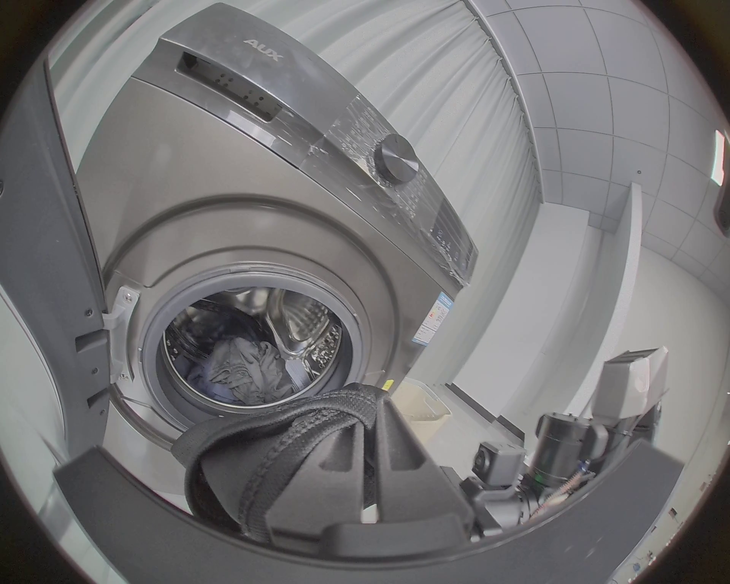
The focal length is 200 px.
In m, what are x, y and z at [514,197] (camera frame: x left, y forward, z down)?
(-1.476, 1.519, -0.927)

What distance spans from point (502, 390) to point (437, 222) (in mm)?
2403

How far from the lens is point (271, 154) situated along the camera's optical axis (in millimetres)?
148

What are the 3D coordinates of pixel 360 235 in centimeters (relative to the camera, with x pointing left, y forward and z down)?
(0.5, 23.1, -6.9)

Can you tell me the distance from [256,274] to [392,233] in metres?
0.17

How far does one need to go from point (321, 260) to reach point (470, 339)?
7.606ft

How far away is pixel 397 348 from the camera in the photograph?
358mm

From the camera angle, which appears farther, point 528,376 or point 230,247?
point 528,376

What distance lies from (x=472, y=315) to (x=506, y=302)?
65.3 cm

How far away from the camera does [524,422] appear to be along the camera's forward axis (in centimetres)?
160.4

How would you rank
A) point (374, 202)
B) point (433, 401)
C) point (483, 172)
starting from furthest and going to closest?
1. point (483, 172)
2. point (433, 401)
3. point (374, 202)

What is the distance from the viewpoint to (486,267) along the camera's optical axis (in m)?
1.64

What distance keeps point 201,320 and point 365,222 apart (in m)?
0.51

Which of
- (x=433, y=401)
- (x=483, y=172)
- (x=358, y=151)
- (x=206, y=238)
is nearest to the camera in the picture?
(x=206, y=238)

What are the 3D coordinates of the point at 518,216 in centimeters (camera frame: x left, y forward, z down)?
(-162.0, 166.7, -80.5)

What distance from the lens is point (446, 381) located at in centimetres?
225.1

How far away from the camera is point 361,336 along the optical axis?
300mm

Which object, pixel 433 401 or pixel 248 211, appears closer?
pixel 248 211

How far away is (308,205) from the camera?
0.616 feet

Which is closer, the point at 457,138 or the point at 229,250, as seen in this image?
the point at 229,250

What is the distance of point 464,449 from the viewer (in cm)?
108.8

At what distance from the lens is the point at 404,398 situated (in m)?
0.95

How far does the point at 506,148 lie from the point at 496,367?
222.9 cm
